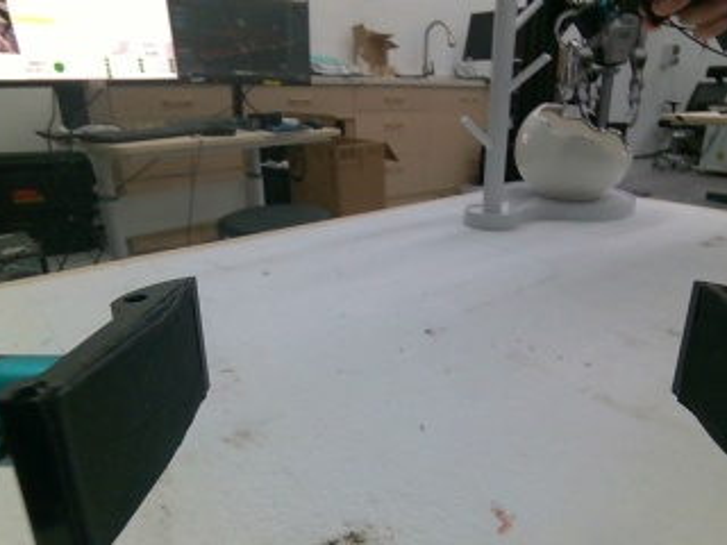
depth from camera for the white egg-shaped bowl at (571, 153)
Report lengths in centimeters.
52.8
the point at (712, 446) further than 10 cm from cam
yes
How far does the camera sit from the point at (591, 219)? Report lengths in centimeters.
53.1
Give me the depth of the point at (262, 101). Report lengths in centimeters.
245.4
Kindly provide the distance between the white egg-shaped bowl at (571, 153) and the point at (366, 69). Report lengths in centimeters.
265.2
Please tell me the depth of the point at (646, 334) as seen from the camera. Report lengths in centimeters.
27.9
